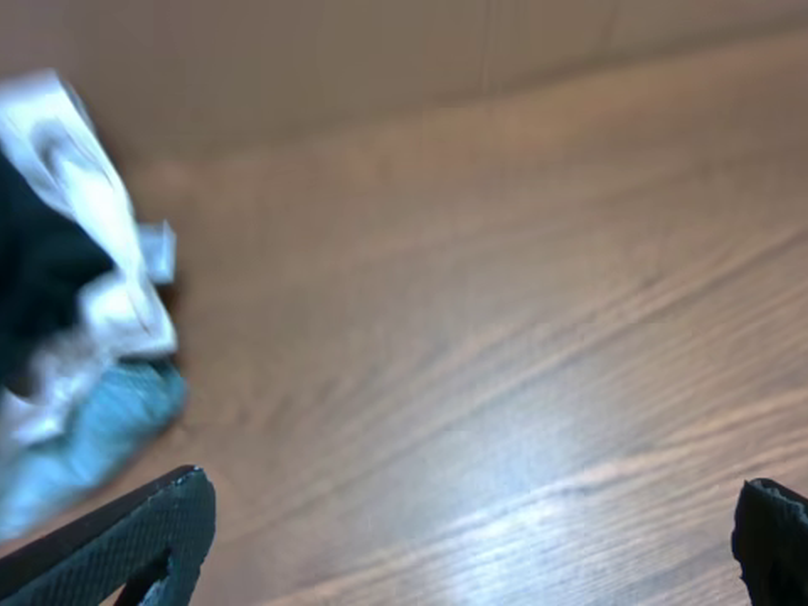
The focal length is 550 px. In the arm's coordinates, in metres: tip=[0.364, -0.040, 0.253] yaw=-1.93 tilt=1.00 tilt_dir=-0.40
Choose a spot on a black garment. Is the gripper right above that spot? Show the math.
Black garment: at (22, 258)
Going straight down, the gripper lands at: (444, 590)
Gap right in the image ~ -0.230 m
Gap up in the image ~ 0.146 m
Image right, in the arm's axes = (cos(yaw), sin(yaw)) = (cos(-1.93), sin(-1.93)) = (-0.352, -0.936)
Image up, in the arm's axes = (-sin(yaw), cos(yaw)) = (0.936, -0.352)
Move = gap right * image right + gap up * image up = -0.230 * (-0.352, -0.936) + 0.146 * (0.936, -0.352) = (0.218, 0.164) m
New position = tip + move = (0.364, -0.040) + (0.218, 0.164) = (0.582, 0.124) m
Length of the move = sqrt(0.218**2 + 0.164**2) = 0.273 m
Lined up (within 0.02 m)? 0.273 >= 0.02, so no
